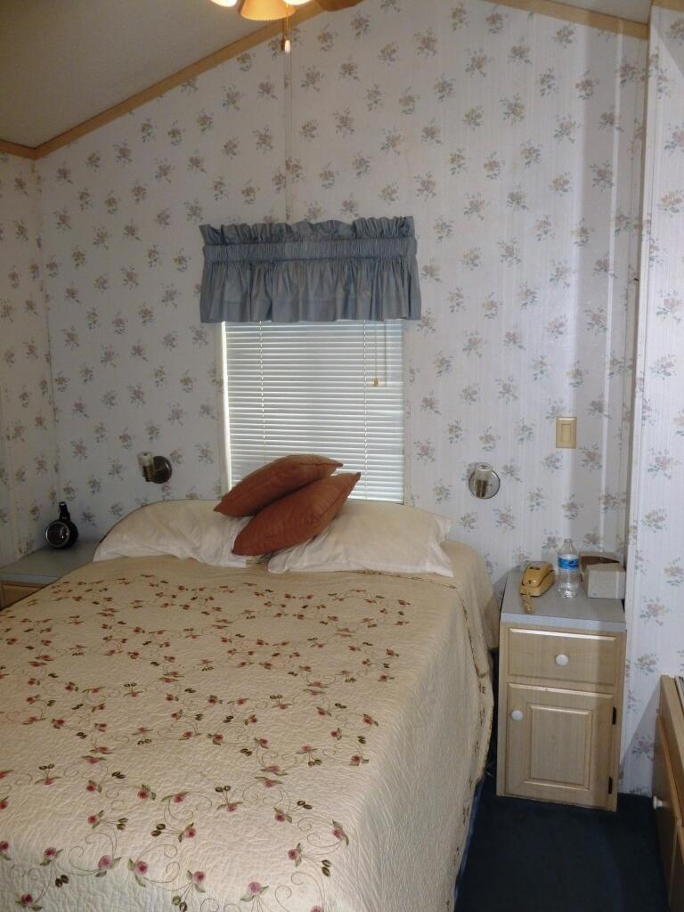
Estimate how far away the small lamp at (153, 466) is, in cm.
300.6
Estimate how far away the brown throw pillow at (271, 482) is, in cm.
271.4
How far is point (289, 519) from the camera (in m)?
2.569
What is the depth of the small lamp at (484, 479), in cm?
267.2
